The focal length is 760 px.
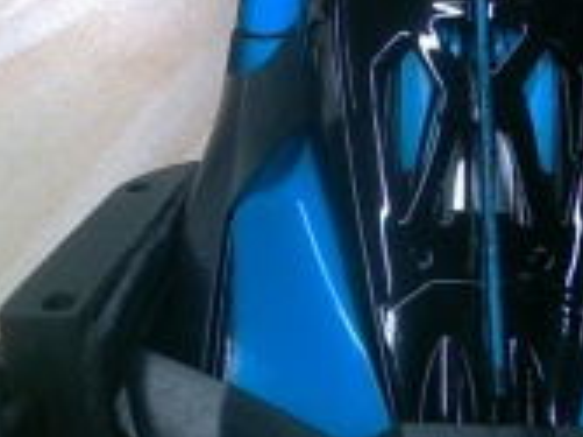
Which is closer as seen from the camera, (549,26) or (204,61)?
(549,26)

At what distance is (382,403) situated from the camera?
2.94 inches

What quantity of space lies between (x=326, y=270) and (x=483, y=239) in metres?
0.017

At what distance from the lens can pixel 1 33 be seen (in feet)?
0.445

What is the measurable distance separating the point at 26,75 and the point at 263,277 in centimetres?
7.5

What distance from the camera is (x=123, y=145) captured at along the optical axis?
0.403 feet

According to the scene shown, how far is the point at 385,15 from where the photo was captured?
88mm

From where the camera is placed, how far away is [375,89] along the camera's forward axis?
0.282 feet

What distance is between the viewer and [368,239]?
0.081m

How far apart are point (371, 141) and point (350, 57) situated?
0.036 feet

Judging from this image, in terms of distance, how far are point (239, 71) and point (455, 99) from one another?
0.029 m

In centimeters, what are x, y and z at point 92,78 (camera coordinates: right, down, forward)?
(-3.2, -2.3, 12.9)

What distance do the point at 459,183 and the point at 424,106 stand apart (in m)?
0.010

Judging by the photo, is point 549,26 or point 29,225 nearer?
point 549,26

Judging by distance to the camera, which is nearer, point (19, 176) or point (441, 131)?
point (441, 131)

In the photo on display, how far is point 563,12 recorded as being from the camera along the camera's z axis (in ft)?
0.278

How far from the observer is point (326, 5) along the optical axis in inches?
3.63

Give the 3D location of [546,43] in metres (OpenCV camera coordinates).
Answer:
(0.029, -0.020, 0.084)

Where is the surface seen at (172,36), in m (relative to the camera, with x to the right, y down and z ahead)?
(-0.020, -0.031, 0.132)

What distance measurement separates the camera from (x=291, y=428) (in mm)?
63

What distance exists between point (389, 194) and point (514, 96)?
0.059 ft
